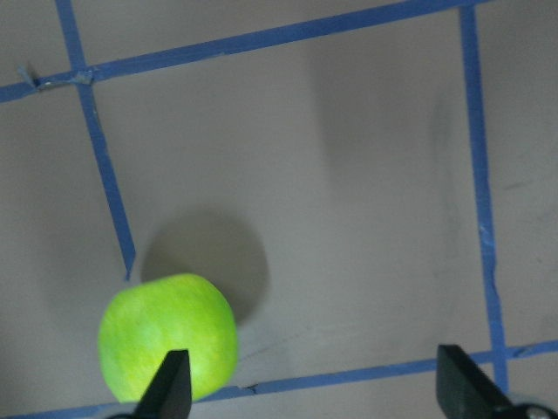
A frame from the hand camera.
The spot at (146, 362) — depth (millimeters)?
About 227 mm from the camera.

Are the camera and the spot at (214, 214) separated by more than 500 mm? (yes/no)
No.

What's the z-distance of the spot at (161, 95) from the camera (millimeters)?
It's 255 mm away.

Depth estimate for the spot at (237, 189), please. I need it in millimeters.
267 mm or so.

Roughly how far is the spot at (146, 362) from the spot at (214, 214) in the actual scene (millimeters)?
~99 mm

